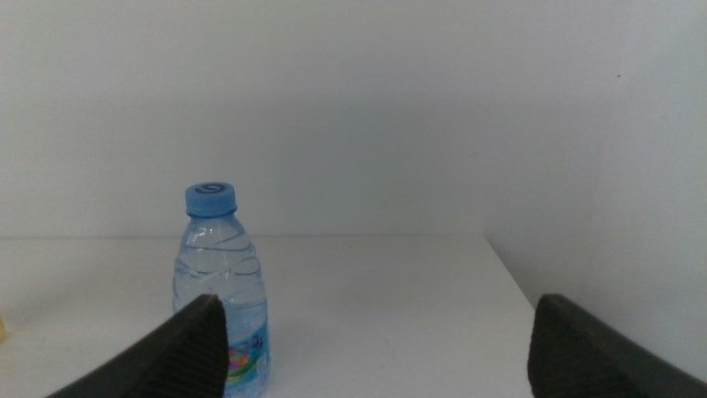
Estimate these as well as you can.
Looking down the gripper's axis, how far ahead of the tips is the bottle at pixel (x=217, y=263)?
~18.8cm
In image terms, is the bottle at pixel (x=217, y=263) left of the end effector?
Yes
